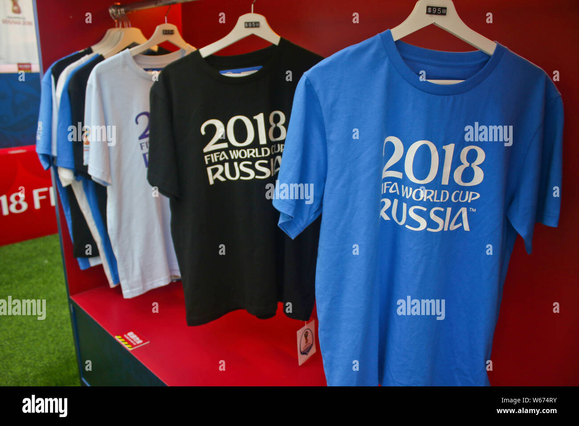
Prompt: Confirm or deny: the blue t-shirt at pixel [418, 201] is wider than 26 cm. (Y/N)
Response: Y.

Prompt: How far away does the black t-shirt at pixel [230, 182] sit from the point where this was shot in cm?
Response: 130.6 cm.

Prompt: Give an estimate of the overall length of the black t-shirt at pixel [230, 182]. (Unit: cm)
Response: 62.4 cm.

